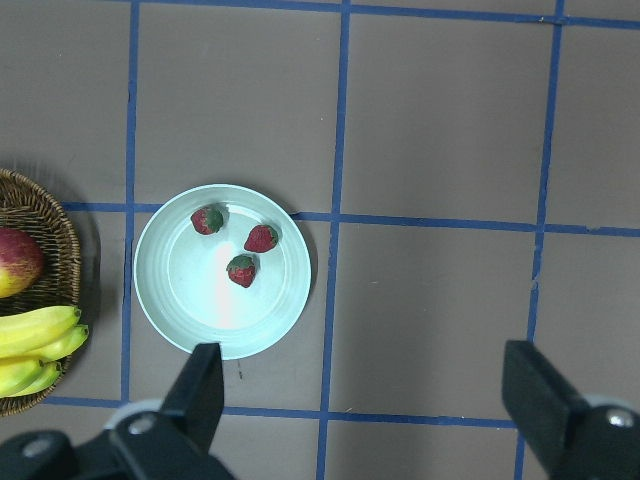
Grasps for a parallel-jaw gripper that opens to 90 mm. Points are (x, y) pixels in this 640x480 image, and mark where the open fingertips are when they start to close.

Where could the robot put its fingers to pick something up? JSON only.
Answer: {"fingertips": [[221, 254], [266, 284]]}

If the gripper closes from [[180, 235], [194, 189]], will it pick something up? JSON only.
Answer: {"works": false, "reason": "slips"}

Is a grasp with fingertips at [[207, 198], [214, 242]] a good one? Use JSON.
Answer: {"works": true}

